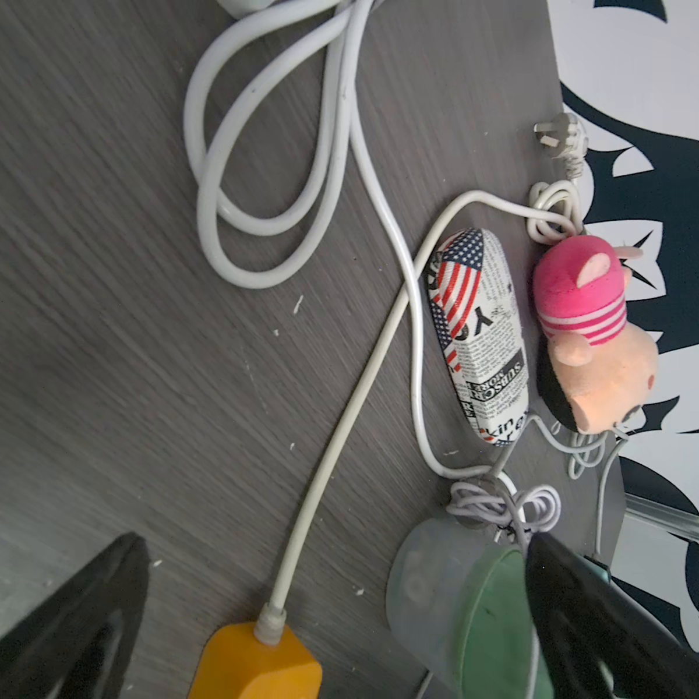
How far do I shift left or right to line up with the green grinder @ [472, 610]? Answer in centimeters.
right: 8.0 cm
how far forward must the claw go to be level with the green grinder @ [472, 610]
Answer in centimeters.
about 6.6 cm
